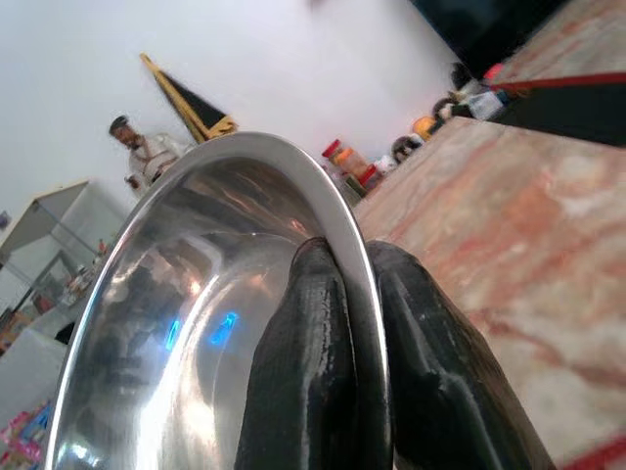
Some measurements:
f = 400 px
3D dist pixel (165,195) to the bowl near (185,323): 59 millimetres
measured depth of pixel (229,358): 158 millimetres
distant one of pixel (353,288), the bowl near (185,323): The bowl near (185,323)
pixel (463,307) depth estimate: 396 millimetres
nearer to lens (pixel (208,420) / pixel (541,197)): Pixel (208,420)
